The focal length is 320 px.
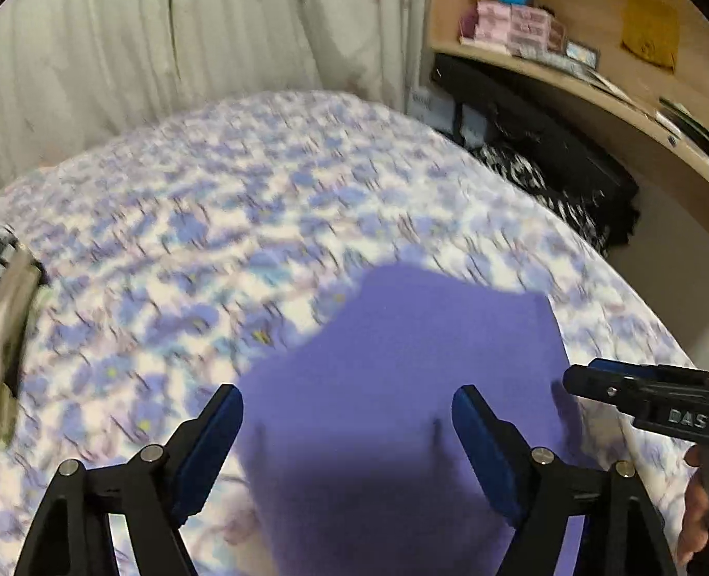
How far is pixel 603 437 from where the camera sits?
218mm

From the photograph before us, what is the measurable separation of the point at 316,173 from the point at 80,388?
465 mm

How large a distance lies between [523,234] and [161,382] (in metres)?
0.499

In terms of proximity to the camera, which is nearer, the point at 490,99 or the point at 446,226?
the point at 446,226

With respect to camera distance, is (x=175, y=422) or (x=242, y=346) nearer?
(x=175, y=422)

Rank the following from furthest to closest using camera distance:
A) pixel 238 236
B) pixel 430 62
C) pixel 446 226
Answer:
pixel 430 62 > pixel 446 226 > pixel 238 236

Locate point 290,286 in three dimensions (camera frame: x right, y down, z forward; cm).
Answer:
(-6.8, -0.1, 33.9)

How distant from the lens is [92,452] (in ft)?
0.610

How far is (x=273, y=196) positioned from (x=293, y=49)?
87.6cm

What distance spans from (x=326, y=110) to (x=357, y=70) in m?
0.332

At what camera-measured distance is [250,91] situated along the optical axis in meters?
0.965

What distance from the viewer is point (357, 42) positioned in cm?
85.2

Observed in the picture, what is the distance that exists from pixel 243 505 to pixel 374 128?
2.434ft

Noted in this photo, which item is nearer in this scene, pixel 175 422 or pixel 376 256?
pixel 175 422

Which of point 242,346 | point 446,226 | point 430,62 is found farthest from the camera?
point 430,62

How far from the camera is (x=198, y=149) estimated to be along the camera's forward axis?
590 millimetres

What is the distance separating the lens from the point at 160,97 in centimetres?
81.3

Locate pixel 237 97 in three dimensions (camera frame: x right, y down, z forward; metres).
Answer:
(-0.382, -0.646, 0.885)

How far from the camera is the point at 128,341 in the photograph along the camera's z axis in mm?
272

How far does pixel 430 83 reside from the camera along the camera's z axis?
1.040 meters

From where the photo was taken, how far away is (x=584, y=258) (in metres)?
0.402

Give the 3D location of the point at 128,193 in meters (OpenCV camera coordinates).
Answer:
(-0.402, -0.176, 0.453)

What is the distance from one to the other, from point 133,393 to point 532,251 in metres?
0.515
